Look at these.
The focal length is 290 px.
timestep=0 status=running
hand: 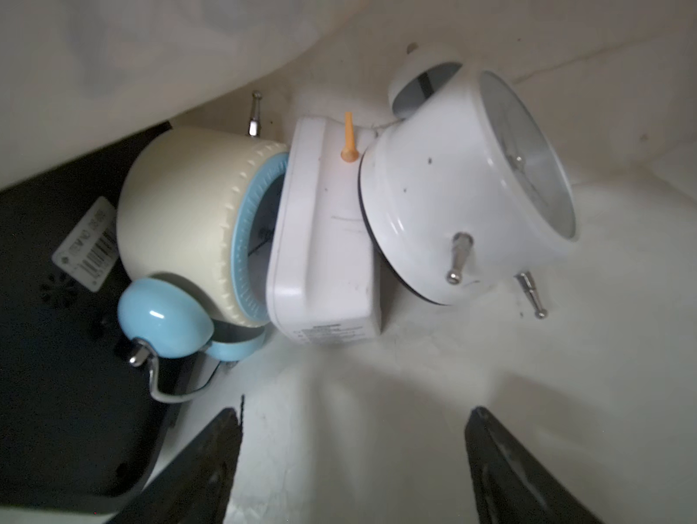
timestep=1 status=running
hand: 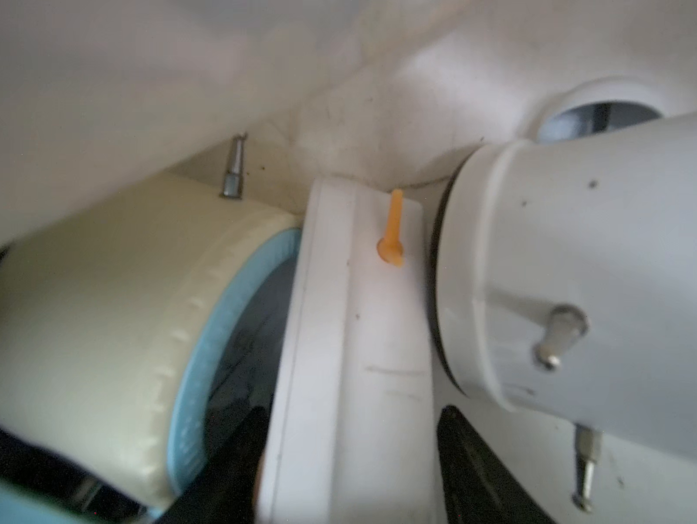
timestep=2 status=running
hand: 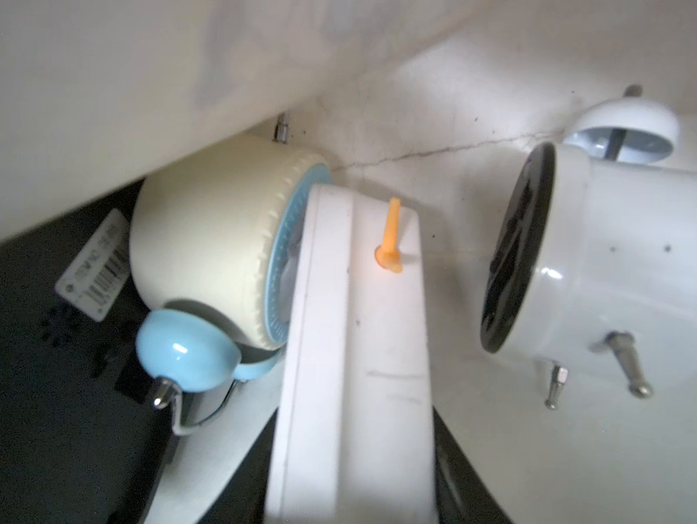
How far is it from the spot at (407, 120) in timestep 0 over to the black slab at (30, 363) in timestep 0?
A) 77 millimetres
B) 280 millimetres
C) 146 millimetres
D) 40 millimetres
C
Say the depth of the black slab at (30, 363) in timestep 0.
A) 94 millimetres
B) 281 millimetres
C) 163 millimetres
A
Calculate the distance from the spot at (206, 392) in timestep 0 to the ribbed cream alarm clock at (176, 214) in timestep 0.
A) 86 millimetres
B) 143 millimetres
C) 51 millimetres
A
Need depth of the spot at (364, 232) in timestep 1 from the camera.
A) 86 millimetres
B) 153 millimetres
A
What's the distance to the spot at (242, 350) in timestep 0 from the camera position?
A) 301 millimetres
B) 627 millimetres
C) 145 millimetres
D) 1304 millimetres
C
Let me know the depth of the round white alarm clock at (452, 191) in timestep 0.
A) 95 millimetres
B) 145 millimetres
A
